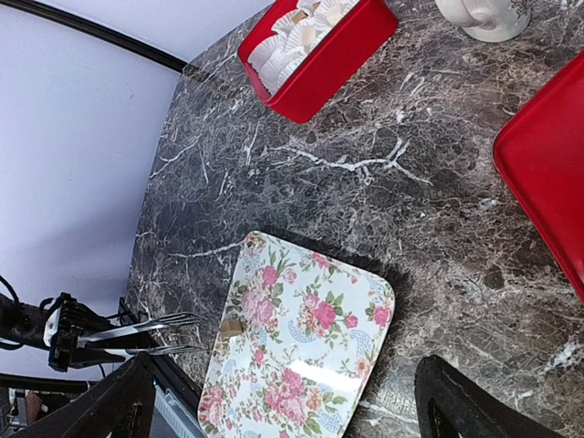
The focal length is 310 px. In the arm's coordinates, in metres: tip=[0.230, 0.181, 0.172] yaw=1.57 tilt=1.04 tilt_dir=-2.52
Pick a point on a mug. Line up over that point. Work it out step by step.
Mug: at (489, 20)
Going straight down, the gripper lands at: (441, 339)
Error right in the image ≈ 0.108 m
Error up in the image ≈ 0.220 m
Image right, in the arm's axes = (cos(yaw), sin(yaw)) = (cos(1.57), sin(1.57)) = (0.001, 1.000)
Image up, in the arm's axes = (-sin(yaw), cos(yaw)) = (-1.000, 0.001)
Move = error right * image right + error up * image up = 0.108 * (0.001, 1.000) + 0.220 * (-1.000, 0.001) = (-0.220, 0.108) m
Goal = tip + move = (0.230, 0.181) + (-0.220, 0.108) = (0.010, 0.289) m
Length of the move = sqrt((-0.220)^2 + 0.108^2) = 0.245 m
Lined up before the move (within 0.02 m)? 0.245 >= 0.02, so no
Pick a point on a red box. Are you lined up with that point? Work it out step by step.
Red box: at (370, 23)
Going straight down, the gripper lands at: (441, 339)
Error right in the image ≈ 0.002 m
Error up in the image ≈ 0.305 m
Image right, in the arm's axes = (cos(yaw), sin(yaw)) = (cos(1.57), sin(1.57)) = (0.001, 1.000)
Image up, in the arm's axes = (-sin(yaw), cos(yaw)) = (-1.000, 0.001)
Move = error right * image right + error up * image up = 0.002 * (0.001, 1.000) + 0.305 * (-1.000, 0.001) = (-0.305, 0.002) m
Goal = tip + move = (0.230, 0.181) + (-0.305, 0.002) = (-0.075, 0.183) m
Length of the move = sqrt((-0.305)^2 + 0.002^2) = 0.305 m
Lined up (within 0.02 m)? 0.305 >= 0.02, so no
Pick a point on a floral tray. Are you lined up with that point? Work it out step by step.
Floral tray: at (286, 379)
Going straight down, the gripper lands at: (441, 339)
Error right in the image ≈ -0.162 m
Error up in the image ≈ -0.040 m
Image right, in the arm's axes = (cos(yaw), sin(yaw)) = (cos(1.57), sin(1.57)) = (0.001, 1.000)
Image up, in the arm's axes = (-sin(yaw), cos(yaw)) = (-1.000, 0.001)
Move = error right * image right + error up * image up = -0.162 * (0.001, 1.000) + (-0.040) * (-1.000, 0.001) = (0.040, -0.162) m
Goal = tip + move = (0.230, 0.181) + (0.040, -0.162) = (0.270, 0.019) m
Length of the move = sqrt(0.040^2 + (-0.162)^2) = 0.167 m
Lined up (within 0.02 m)? 0.167 >= 0.02, so no
